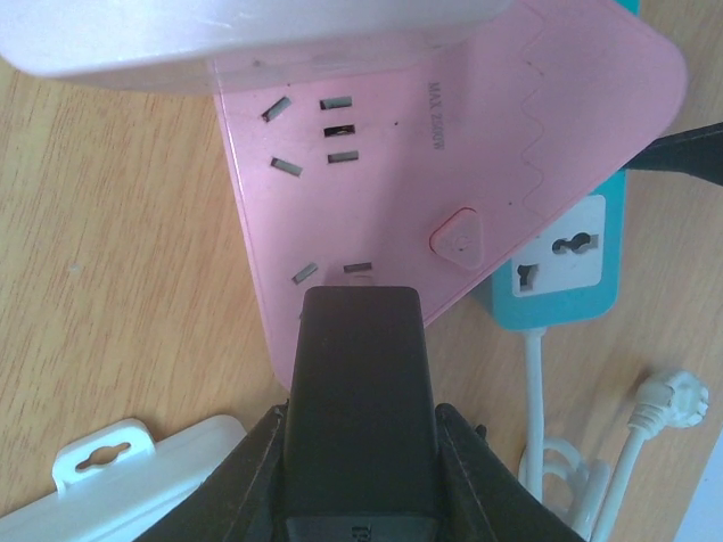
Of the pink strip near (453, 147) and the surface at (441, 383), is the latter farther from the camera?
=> yes
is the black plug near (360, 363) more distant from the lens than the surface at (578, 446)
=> no
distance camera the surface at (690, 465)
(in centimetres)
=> Close to 35.2 centimetres.
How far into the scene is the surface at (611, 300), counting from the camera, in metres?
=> Roughly 0.160 metres from the viewpoint.
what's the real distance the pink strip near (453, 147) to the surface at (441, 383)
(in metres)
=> It's about 0.122 metres.
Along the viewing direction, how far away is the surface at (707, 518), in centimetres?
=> 36.1 centimetres.
